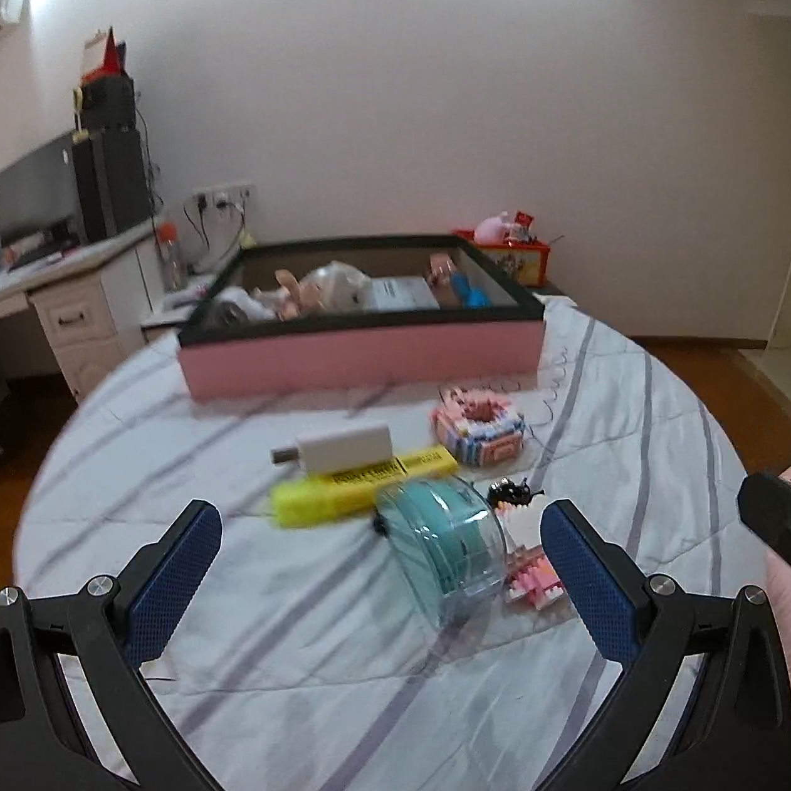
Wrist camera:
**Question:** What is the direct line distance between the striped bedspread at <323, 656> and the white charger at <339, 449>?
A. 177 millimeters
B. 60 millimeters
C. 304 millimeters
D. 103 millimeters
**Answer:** D

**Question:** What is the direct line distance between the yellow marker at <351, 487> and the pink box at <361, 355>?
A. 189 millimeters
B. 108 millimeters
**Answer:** B

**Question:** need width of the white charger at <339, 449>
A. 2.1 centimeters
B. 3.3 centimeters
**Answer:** A

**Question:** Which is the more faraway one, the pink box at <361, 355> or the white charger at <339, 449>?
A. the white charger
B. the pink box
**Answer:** B

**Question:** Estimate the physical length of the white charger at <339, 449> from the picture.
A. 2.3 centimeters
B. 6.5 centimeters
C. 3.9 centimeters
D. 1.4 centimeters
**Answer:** B

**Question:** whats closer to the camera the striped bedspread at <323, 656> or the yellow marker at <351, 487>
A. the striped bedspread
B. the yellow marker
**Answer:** A

